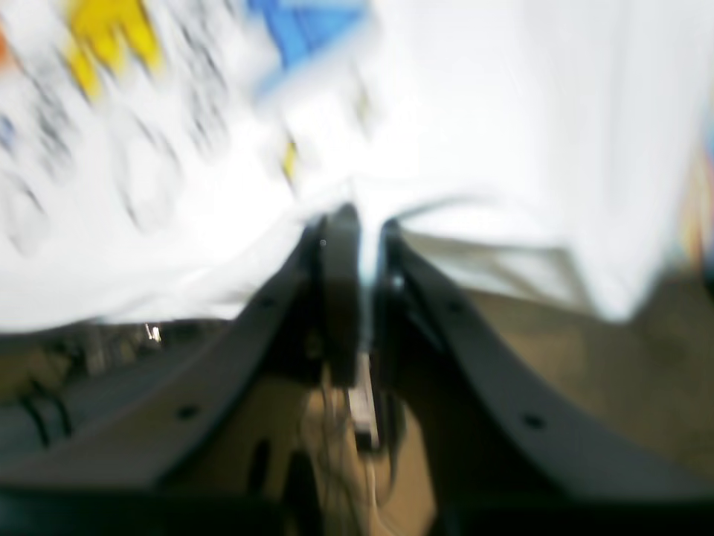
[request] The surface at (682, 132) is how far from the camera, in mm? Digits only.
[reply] 168
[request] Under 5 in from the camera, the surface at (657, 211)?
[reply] no
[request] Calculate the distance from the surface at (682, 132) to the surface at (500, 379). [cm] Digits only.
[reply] 17
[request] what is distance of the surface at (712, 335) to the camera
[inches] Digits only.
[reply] 31
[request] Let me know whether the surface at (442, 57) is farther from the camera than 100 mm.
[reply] yes
